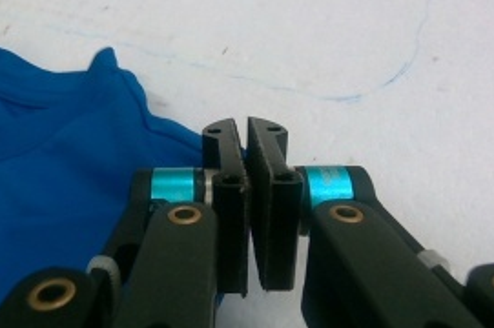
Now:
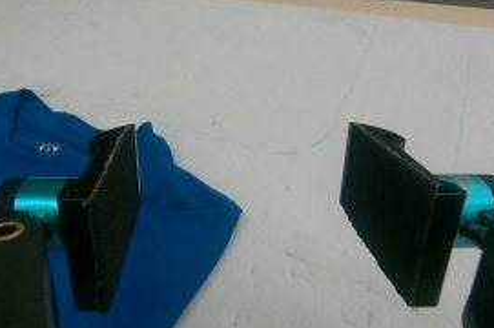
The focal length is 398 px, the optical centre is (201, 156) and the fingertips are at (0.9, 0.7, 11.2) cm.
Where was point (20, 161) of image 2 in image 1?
out of view
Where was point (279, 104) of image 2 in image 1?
[324, 17]
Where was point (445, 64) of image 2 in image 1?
out of view
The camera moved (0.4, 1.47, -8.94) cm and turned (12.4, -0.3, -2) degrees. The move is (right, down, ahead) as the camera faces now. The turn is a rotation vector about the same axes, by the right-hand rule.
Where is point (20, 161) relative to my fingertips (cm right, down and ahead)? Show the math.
Match in image 1: out of view, so can't triangulate
Estimated depth ≈ 26.2 cm
Right of the camera = (x - centre x) × depth / focal length = (20 - 201) × 26.2 / 398 = -11.9 cm
Down from the camera = (y - centre y) × depth / focal length = (161 - 156) × 26.2 / 398 = 0.3 cm
Offset = (right, down, depth) - fingertips = (-11.9, 0.3, 26.2) - (0.9, 0.7, 11.2) = (-12.8, -0.4, 15.0) cm
Would the fingertips close on that exact spot? no
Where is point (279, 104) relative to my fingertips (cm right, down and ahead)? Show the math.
Match in image 1: (324, 17)
Lens distortion: small
Corrected for the turn = (324, 17) rotated by (-12.4, 0.3, 2) degrees = (323, 112)
Disparity in x = 323 - 279 = 44 px
Pixels from centre = 323 - 201 = 122 px
Depth = (focal length × move right - pixels from centre × move ahead) / disparity = (398 × 0.4 - 122 × (-8.94)) / 44 = (159.2 - (-1090.68)) / 44 = 1249.88 / 44 = 28.4 cm
Right of the camera = (x - centre x) × depth / focal length = (279 - 201) × 28.4 / 398 = 5.6 cm
Down from the camera = (y - centre y) × depth / focal length = (104 - 156) × 28.4 / 398 = -3.7 cm
Offset = (right, down, depth) - fingertips = (5.6, -3.7, 28.4) - (0.9, 0.7, 11.2) = (4.7, -4.4, 17.2) cm
Would the fingertips close on that exact spot? no
